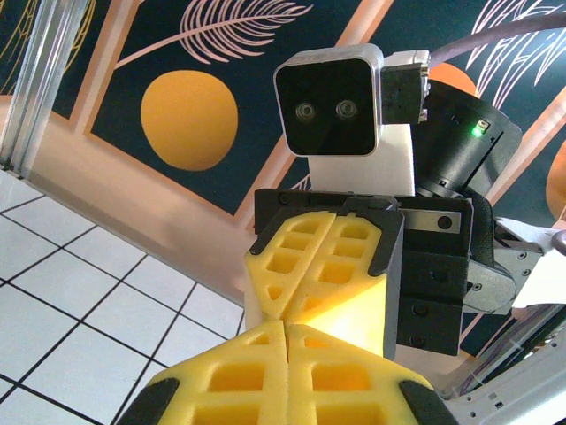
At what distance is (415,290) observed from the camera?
157 mm

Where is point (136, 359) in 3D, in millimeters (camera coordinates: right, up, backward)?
(-181, -182, -434)

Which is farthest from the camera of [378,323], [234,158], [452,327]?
[234,158]

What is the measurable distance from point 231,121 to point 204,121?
0.05 meters

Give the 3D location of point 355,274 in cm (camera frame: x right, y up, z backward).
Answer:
(2.3, -1.9, -10.8)

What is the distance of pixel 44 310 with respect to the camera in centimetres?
42.1

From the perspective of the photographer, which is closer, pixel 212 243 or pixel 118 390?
pixel 118 390

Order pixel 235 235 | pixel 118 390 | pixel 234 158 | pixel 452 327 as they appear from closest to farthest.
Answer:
pixel 452 327
pixel 118 390
pixel 234 158
pixel 235 235

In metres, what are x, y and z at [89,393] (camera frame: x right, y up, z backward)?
(-0.205, -0.192, -0.371)

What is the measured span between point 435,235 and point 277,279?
0.274 feet

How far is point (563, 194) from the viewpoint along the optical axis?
0.62 meters

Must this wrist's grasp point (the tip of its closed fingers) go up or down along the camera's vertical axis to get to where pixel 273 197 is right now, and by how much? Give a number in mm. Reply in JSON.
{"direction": "up", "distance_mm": 42}

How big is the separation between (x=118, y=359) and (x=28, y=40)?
0.52 m

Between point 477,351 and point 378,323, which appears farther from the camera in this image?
point 477,351

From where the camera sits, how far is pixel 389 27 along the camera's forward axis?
21.62 inches

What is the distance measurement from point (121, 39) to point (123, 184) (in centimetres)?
25.6

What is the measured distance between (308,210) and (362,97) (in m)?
0.05

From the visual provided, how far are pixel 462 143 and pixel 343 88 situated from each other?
100 mm

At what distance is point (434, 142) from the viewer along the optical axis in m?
0.21

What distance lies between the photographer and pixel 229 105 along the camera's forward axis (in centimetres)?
61.1

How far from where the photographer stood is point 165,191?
672mm

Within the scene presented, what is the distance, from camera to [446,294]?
153 mm

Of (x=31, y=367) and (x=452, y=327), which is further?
(x=31, y=367)

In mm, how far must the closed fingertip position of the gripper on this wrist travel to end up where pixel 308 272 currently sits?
25

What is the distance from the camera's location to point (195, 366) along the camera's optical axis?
69mm

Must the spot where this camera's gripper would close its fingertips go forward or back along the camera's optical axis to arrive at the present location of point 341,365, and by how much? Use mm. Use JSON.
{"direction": "back", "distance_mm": 23}

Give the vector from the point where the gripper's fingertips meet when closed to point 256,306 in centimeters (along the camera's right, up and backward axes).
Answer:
(-0.9, 0.6, -1.4)
